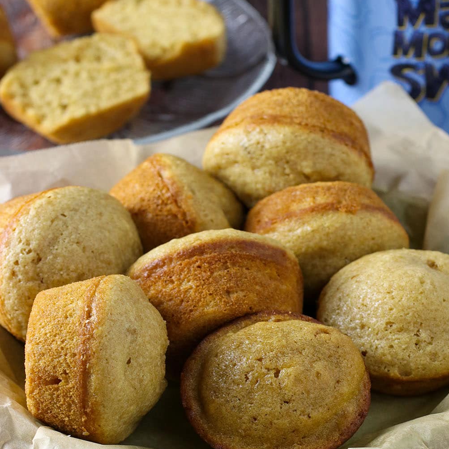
Query: depth of the kababayan muffin at (275, 389)
Result: About 42.8 cm
Query: What's the depth to the spot at (12, 422)?
Result: About 42.9 cm
Query: depth from camera for the spot at (341, 431)
Result: About 43.2 cm
Query: please estimate depth for the spot at (390, 289)
Result: About 46.0 cm
Query: Quick one: depth of the spot at (127, 238)?
Result: About 47.5 cm
